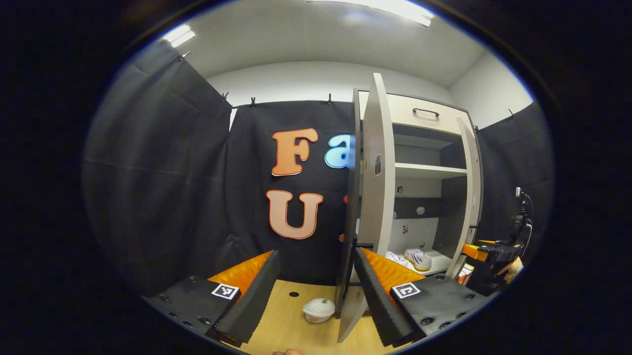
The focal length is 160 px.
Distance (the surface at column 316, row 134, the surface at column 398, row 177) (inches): 20
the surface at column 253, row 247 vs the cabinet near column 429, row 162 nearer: cabinet near column 429, row 162
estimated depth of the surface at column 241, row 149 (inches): 34
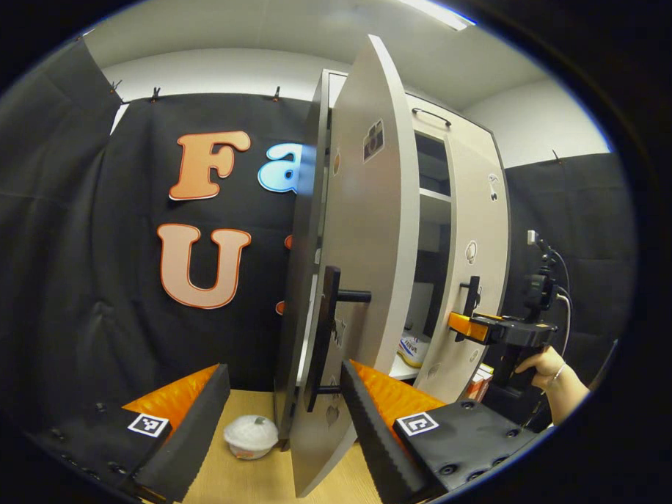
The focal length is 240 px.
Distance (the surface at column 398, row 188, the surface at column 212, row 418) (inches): 8
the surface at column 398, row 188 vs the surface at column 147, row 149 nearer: surface at column 398, row 188
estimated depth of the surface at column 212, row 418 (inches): 3
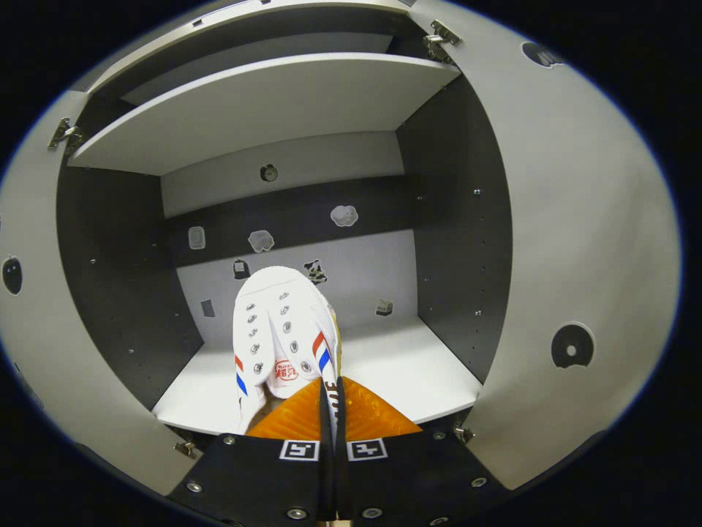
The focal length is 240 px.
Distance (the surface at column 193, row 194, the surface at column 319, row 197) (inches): 10
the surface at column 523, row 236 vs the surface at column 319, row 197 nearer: surface at column 523, row 236
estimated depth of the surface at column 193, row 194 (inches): 14
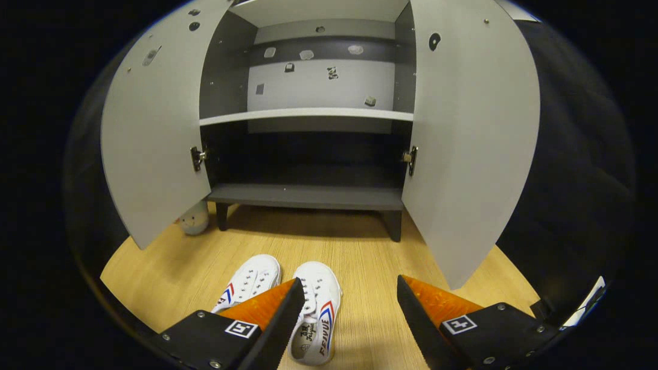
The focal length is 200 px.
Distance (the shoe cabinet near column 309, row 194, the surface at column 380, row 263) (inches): 9
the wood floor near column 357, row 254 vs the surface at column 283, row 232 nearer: wood floor near column 357, row 254
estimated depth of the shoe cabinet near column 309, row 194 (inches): 16
